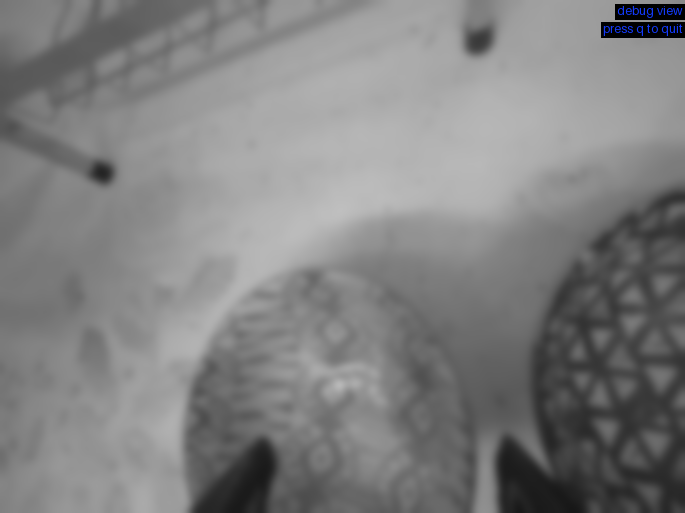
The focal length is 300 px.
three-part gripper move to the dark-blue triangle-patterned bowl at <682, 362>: Right by 11.7 cm; up by 1.0 cm; forward by 2.8 cm
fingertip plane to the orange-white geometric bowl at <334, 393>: 4.9 cm
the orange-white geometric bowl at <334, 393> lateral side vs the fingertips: Left
